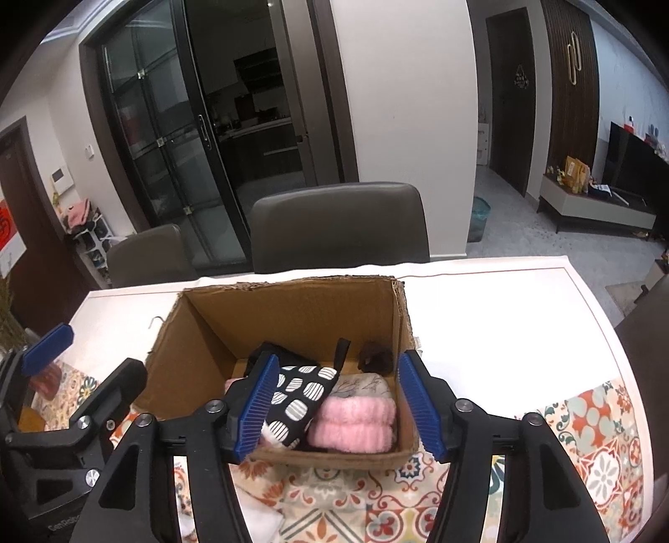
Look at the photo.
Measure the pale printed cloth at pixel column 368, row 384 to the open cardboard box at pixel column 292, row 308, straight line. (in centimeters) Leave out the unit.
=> 11.4
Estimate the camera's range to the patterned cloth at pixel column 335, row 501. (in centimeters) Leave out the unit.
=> 20.4
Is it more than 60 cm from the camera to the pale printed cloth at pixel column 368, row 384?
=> no
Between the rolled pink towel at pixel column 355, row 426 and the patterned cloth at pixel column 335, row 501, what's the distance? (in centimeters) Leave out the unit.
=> 11.2
